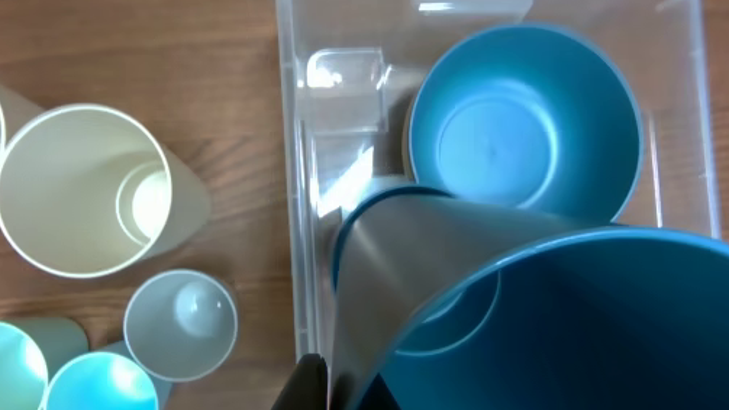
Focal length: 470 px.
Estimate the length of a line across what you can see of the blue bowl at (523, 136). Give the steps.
Actual size ≈ 16.4 cm
Opposite edges: (417, 97), (639, 135)
Apparent size = √((639 − 417)² + (135 − 97)²) = 225 px
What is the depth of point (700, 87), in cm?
30.6
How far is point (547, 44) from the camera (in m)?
0.348
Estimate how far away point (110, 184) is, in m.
0.366
